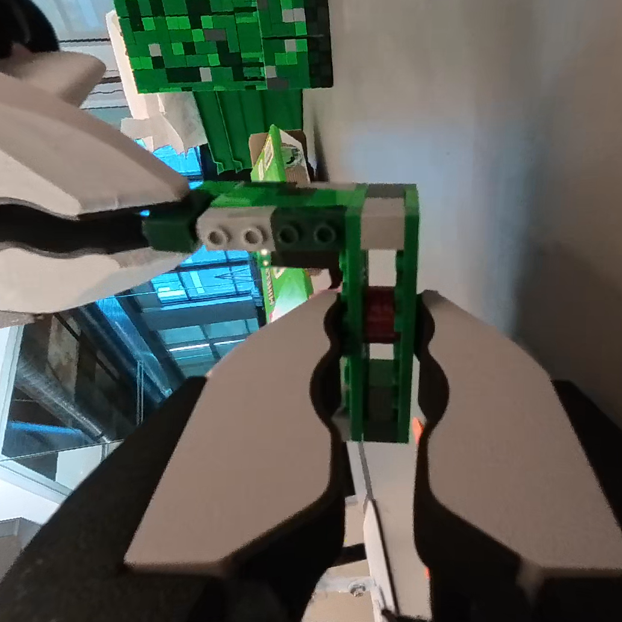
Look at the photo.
Kindly provide the distance between pixel (8, 261) and pixel (512, 439). Answer in meters.
=> 0.126 m
Say the depth of pixel (433, 224). Answer in meters.
=> 0.178 m
What distance separates pixel (537, 543) from the camera in meters?
=> 0.060 m
Give me the direct distance from pixel (537, 543) to pixel (233, 368). Answer in meters.
=> 0.063 m
